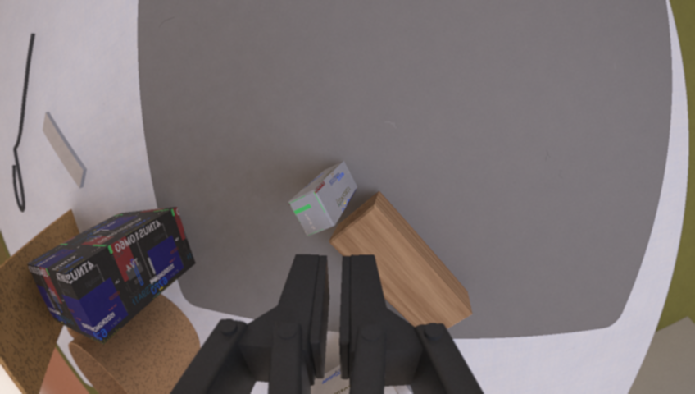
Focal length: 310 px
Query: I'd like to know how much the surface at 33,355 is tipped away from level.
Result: Roughly 46 deg
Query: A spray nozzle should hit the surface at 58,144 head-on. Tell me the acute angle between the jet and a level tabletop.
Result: Roughly 89 deg
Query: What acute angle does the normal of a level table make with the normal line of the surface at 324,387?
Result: Roughly 80 deg
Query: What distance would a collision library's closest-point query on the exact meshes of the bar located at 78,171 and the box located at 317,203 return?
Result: Roughly 246mm
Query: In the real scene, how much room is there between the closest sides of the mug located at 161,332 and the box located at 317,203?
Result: Roughly 196mm
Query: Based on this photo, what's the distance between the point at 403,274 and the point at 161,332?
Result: Roughly 215mm
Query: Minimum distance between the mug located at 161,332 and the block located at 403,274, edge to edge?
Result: Roughly 187mm
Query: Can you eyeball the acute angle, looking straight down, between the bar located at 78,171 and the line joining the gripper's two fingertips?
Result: Roughly 40 deg
